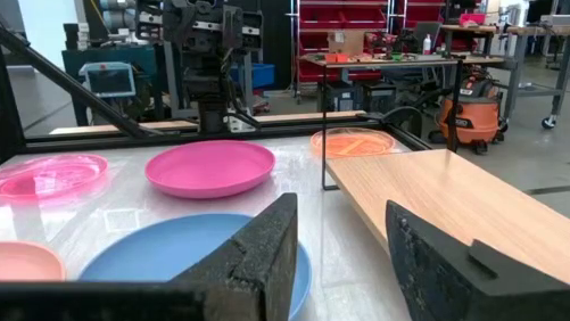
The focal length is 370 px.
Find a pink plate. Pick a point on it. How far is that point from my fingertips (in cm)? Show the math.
Where the fingertips would meet: at (337, 206), depth ≈ 10.9 cm
Pink plate: at (204, 170), depth ≈ 57.9 cm
Forward = object depth − fingertip depth = 57.9 − 10.9 = 47.0 cm
Right of the fingertips ≈ -16.3 cm
Down from the fingertips ≈ 2.3 cm
Distance = √(forward² + right² + down²) = √(47.0² + (-16.3)² + 2.3²) = 49.8 cm
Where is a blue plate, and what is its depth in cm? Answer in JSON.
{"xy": [156, 253], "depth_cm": 35.1}
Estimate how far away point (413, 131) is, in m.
0.785
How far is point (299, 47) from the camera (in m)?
3.545
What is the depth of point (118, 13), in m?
2.465
